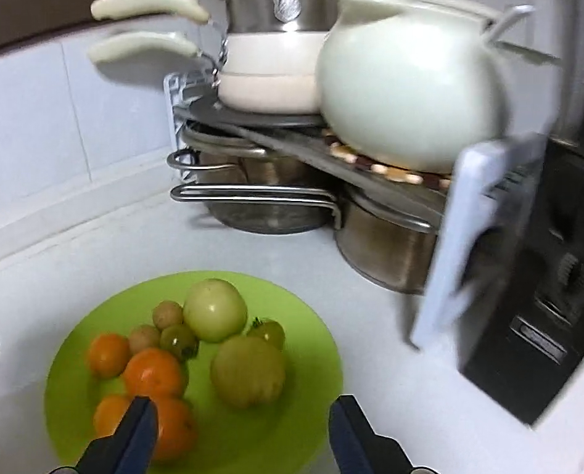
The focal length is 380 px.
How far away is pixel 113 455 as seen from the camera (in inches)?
2.91

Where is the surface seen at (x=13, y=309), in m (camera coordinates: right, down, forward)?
(-0.291, 0.067, 0.317)

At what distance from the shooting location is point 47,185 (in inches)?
16.58

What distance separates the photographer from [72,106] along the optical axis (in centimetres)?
40.2

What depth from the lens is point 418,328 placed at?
0.268m

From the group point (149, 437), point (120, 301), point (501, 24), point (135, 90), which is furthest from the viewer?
point (135, 90)

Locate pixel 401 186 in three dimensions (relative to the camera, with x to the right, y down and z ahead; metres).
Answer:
(0.077, -0.037, 0.257)

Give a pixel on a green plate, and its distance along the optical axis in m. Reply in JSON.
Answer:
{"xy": [269, 469], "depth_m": 0.193}

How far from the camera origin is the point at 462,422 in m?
0.237

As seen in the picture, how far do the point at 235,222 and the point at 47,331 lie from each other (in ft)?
0.781

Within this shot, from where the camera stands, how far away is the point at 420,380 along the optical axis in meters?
0.270

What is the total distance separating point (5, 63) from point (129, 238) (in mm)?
276

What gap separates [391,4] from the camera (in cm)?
20.0

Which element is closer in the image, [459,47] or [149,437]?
[149,437]

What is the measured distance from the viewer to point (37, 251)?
0.407 m

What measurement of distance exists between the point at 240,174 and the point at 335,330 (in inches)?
7.19

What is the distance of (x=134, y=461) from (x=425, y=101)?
23.8cm

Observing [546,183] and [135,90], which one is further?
[135,90]
